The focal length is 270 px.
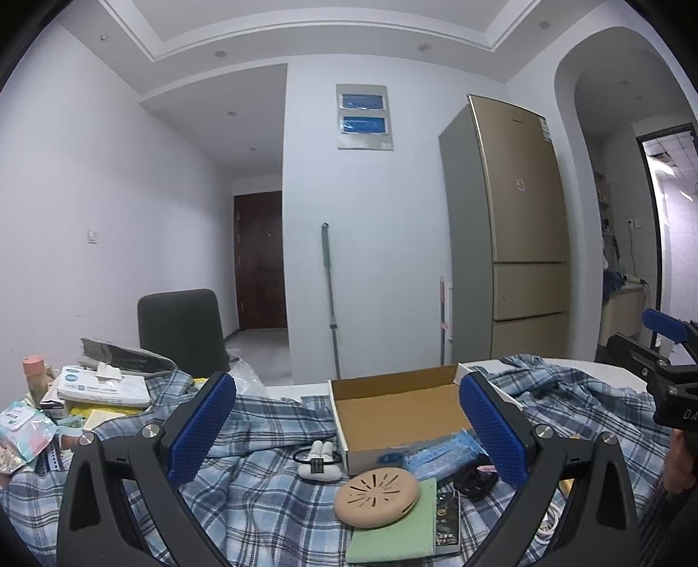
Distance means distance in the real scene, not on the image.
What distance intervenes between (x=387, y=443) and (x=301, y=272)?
4.000ft

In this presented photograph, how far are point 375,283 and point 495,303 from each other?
66.2 centimetres

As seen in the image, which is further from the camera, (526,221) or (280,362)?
(280,362)

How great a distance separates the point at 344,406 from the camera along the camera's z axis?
398 mm

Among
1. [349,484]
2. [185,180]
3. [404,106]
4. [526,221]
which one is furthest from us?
[185,180]

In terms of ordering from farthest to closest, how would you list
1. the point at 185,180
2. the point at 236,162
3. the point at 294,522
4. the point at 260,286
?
the point at 260,286, the point at 236,162, the point at 185,180, the point at 294,522

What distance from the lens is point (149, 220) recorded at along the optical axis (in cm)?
177.1

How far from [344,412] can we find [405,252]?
1210 millimetres

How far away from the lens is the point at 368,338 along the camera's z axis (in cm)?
148.5

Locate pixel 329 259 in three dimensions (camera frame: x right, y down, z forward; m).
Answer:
(-0.104, -0.128, 1.434)

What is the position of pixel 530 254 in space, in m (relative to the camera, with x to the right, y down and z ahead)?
(0.816, -0.138, 1.016)

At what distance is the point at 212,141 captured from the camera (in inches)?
98.41

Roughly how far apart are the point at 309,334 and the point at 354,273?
416mm

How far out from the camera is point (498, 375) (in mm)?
419

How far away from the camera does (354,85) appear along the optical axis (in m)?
1.40

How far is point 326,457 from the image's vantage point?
255 mm

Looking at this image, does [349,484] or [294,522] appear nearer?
[294,522]

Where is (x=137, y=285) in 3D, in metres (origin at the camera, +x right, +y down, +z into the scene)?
(-1.641, -0.005, 1.620)

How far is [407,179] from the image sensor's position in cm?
146.4

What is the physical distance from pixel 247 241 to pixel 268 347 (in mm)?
1735

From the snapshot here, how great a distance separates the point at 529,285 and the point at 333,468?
45.80 inches

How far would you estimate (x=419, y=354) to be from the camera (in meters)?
1.51

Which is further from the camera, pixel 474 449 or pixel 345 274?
pixel 345 274
